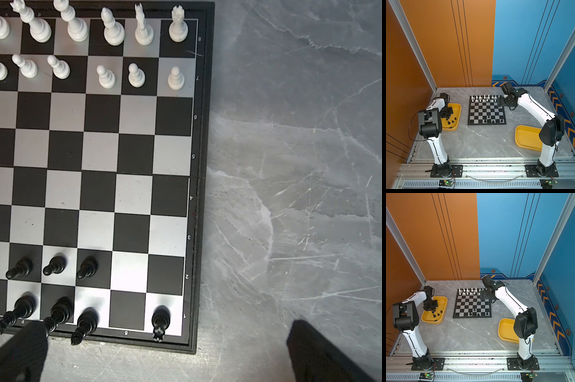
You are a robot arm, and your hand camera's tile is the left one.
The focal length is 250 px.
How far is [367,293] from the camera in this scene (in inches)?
10.49

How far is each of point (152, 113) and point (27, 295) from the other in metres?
0.213

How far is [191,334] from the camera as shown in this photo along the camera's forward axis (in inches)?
9.48

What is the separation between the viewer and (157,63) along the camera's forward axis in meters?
0.241

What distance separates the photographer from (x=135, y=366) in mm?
261

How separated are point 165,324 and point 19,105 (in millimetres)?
248

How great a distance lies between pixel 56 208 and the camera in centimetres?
23.8

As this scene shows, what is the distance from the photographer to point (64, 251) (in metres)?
0.238

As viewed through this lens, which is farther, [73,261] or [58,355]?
[58,355]

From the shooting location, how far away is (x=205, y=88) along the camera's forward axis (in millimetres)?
242

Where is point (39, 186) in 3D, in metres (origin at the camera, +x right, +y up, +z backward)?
(-0.153, 0.005, -0.238)

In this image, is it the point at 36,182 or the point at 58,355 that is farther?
the point at 58,355

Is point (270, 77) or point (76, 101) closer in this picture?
point (76, 101)

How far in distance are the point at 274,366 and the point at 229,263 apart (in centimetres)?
10.7

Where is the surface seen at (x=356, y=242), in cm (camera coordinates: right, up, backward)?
(16.3, -4.8, -26.7)

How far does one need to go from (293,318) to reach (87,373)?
0.731 ft

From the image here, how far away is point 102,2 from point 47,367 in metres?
0.364

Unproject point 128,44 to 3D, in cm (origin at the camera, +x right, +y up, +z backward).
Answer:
(-6.3, 13.5, -24.0)

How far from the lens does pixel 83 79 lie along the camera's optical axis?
9.41 inches

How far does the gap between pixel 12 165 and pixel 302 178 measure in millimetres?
296

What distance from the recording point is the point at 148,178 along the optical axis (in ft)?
0.790
